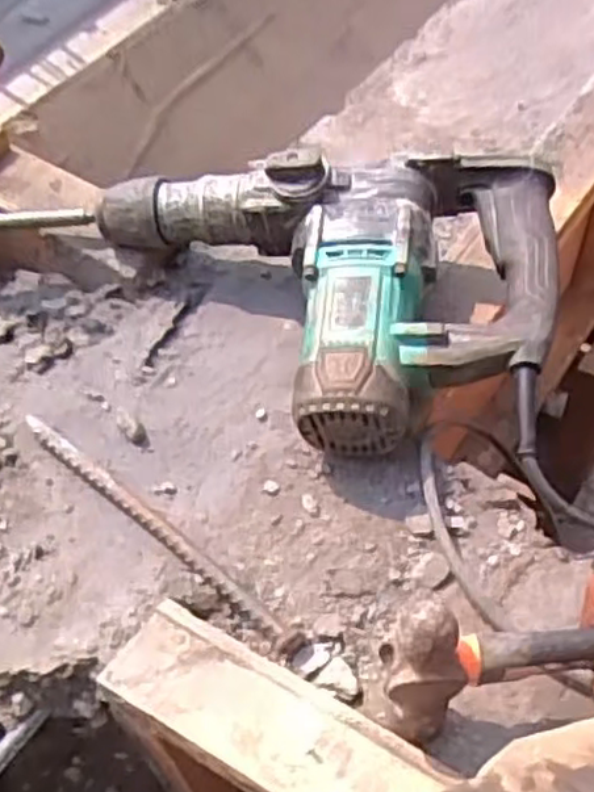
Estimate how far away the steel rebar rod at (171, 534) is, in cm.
62.5
